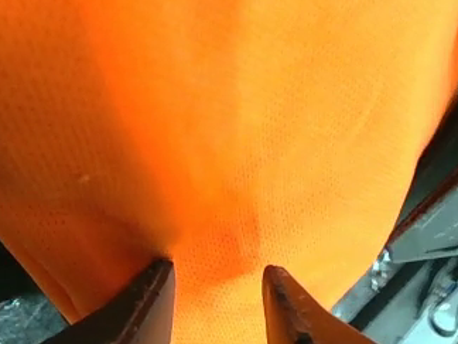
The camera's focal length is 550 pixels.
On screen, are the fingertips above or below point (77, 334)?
above
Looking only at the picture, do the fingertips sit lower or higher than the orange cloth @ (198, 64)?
lower
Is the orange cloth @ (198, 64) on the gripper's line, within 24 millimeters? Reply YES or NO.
NO
